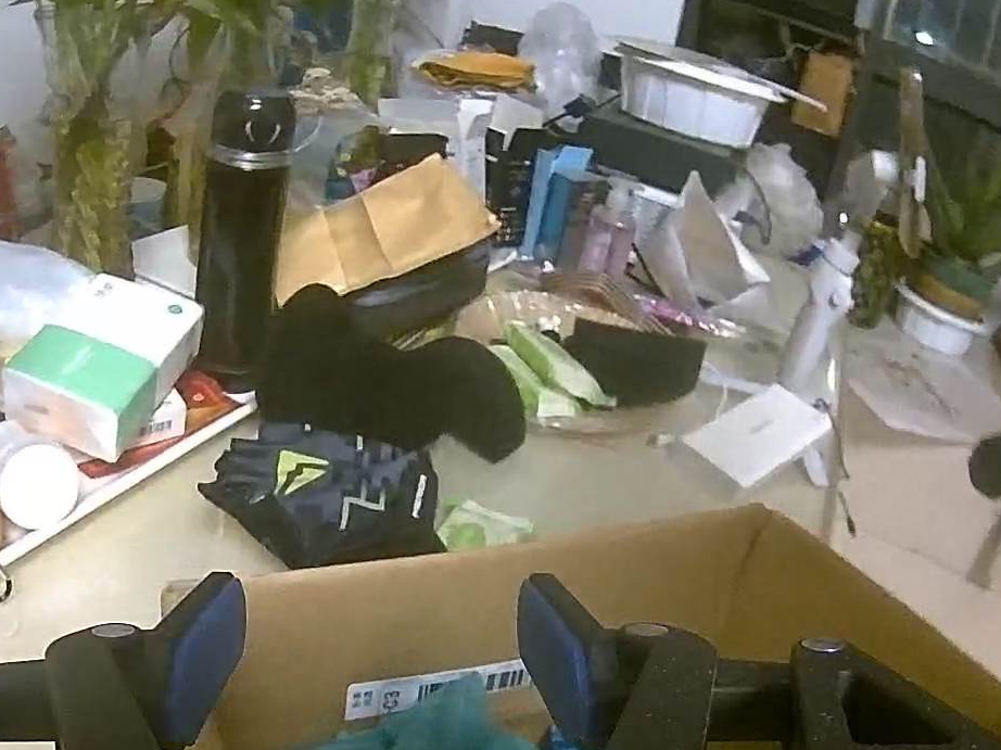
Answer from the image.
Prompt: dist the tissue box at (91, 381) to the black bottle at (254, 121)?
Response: 21.7 centimeters

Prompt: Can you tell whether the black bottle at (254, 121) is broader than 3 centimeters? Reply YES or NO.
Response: YES

